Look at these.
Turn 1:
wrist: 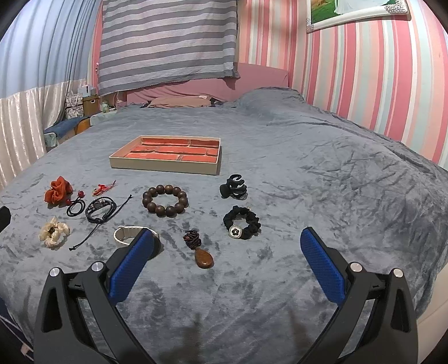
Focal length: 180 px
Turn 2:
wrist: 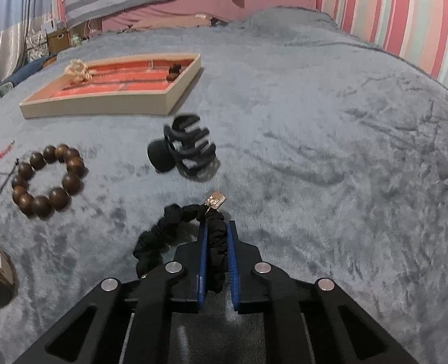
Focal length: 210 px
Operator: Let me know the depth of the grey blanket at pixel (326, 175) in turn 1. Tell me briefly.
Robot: Roughly 44 centimetres.
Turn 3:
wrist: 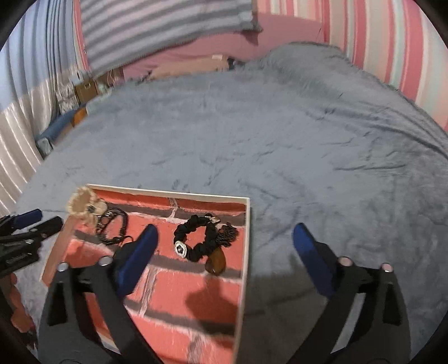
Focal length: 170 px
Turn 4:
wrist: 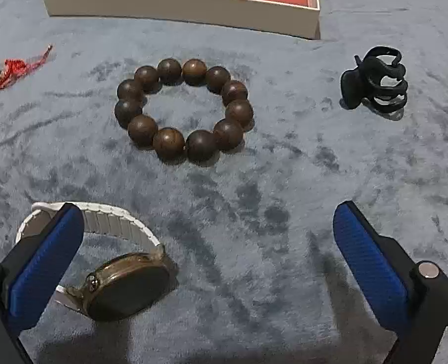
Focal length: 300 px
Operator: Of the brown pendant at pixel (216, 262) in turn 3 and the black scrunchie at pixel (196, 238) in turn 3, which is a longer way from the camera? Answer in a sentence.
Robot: The black scrunchie, it's more distant.
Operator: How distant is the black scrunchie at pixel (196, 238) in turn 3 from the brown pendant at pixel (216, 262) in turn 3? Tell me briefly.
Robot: Around 5 centimetres.
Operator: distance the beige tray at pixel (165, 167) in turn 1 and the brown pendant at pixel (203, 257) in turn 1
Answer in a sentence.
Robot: That's roughly 29 centimetres.
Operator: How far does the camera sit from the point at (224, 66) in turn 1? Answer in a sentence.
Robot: It's roughly 167 centimetres from the lens.
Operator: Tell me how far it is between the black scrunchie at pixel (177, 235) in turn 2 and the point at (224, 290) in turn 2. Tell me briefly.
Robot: Best guess: 5 centimetres.
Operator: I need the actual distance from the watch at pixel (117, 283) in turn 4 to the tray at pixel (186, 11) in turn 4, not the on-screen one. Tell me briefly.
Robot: approx 26 centimetres
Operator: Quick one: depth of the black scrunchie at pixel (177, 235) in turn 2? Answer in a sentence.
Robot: I'd estimate 13 centimetres.
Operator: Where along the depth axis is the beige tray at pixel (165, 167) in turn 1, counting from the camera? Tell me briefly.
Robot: Close to 46 centimetres.
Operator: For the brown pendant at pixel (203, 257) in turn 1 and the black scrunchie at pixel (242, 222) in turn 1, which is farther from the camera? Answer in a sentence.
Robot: It's the black scrunchie.
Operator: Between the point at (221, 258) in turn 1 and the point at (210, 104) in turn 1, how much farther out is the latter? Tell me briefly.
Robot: About 145 centimetres.
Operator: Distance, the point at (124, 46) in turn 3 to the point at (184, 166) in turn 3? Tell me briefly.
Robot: Looks like 166 centimetres.
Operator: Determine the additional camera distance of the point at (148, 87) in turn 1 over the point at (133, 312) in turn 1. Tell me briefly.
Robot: 160 centimetres, approximately.
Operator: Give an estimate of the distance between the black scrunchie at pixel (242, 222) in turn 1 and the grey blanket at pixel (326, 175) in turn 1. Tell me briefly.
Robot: Approximately 30 centimetres.
